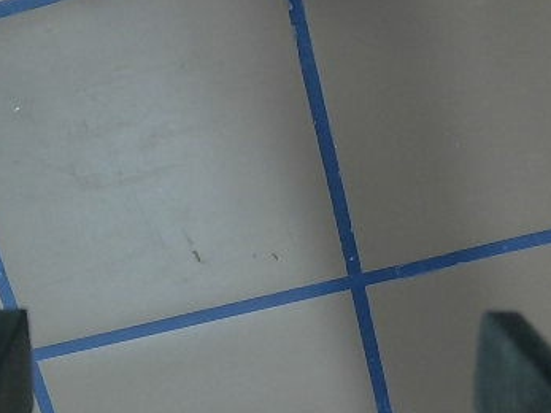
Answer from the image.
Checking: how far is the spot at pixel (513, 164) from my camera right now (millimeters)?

495 millimeters

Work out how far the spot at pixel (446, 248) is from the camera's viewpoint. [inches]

19.9 inches

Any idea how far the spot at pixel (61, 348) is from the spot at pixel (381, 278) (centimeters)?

22.4 centimeters

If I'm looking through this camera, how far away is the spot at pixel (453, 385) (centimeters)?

52.7 centimeters

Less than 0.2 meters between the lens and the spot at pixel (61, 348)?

No

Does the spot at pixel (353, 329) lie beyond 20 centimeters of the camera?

Yes

